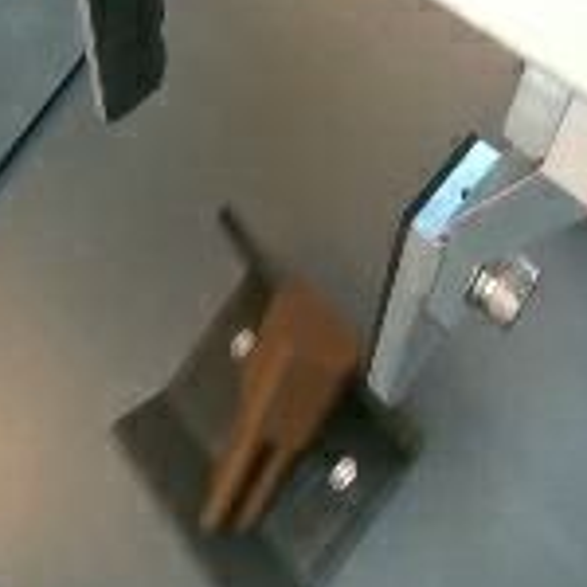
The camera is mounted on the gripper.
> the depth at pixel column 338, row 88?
37.3 centimeters
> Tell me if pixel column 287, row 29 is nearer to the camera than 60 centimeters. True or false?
true
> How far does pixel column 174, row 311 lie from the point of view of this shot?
35.9 centimeters
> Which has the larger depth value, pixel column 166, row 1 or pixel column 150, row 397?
pixel column 166, row 1
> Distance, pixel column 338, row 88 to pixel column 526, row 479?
19.3 centimeters
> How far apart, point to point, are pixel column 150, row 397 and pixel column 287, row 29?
19.0 centimeters
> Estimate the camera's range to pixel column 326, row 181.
36.2 centimeters
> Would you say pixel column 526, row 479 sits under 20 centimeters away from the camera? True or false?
false
